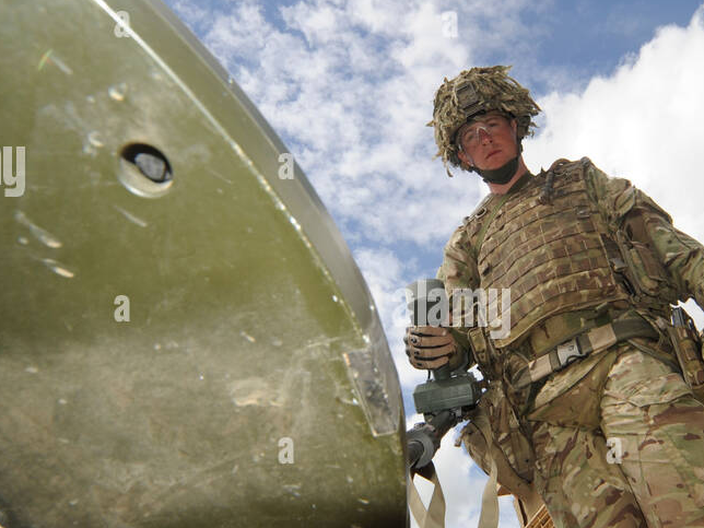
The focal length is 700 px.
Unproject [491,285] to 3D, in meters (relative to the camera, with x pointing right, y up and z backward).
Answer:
(0.55, -0.09, -2.70)

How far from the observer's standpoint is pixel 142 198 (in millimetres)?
800

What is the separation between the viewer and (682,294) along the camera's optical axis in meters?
2.37

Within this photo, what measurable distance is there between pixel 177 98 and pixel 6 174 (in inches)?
8.2

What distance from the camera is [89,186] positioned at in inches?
31.7

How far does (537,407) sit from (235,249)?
1696 millimetres

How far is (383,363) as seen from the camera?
858 millimetres

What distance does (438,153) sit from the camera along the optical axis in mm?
3212

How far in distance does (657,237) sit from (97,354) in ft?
7.10

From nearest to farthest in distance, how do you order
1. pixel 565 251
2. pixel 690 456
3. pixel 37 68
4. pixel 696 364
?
pixel 37 68, pixel 690 456, pixel 696 364, pixel 565 251

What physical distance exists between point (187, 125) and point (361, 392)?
0.34 m

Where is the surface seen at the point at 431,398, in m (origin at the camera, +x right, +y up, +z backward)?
(0.25, -0.42, -2.14)

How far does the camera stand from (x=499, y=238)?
2773 millimetres

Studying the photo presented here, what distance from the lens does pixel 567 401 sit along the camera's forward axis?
84.1 inches

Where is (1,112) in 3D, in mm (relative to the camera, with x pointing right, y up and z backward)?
(-351, 148, -800)

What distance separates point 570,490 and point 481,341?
0.66 m

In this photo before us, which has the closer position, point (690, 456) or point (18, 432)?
point (18, 432)

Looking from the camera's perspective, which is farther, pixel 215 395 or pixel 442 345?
pixel 442 345

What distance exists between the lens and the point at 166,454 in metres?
0.90

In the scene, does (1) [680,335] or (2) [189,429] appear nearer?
(2) [189,429]

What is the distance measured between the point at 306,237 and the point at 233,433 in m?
0.27

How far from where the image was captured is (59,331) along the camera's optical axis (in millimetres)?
882

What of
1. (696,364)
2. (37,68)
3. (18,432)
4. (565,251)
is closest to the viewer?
(37,68)
